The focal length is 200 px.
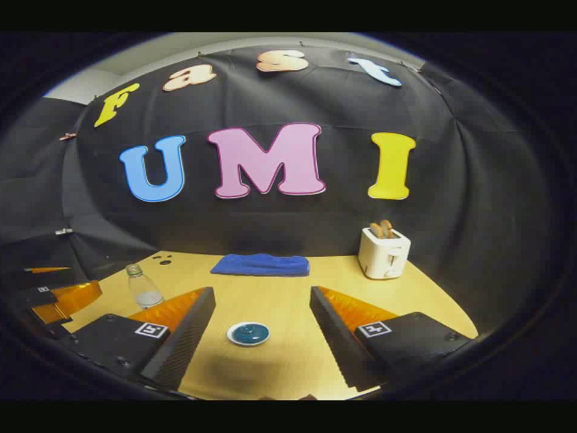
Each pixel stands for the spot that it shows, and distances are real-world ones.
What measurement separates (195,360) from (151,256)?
2.245 feet

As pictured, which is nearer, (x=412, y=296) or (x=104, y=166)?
(x=412, y=296)

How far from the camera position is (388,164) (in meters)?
0.605

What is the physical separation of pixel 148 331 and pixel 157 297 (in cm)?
30.2

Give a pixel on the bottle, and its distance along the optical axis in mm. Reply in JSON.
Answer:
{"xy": [144, 287], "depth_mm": 254}

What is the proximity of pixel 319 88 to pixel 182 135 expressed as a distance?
1.747 feet

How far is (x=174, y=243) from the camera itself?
0.720 meters

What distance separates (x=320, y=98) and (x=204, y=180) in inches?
20.89

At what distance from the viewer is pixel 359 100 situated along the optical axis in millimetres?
536

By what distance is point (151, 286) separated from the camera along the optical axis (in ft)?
0.882

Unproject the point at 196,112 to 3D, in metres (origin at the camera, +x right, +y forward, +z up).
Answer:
(-0.320, 0.552, 0.440)

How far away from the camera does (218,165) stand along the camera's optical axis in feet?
2.019

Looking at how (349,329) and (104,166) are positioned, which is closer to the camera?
(349,329)

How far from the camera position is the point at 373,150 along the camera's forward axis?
0.595 m

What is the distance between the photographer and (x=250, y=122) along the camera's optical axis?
1.883 feet

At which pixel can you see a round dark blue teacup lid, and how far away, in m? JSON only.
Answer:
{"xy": [249, 333], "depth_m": 0.333}

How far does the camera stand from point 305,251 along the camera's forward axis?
0.727 m

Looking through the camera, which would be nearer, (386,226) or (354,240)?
(386,226)

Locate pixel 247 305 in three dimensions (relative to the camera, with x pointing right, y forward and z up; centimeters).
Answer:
(-10.2, 45.5, -27.1)
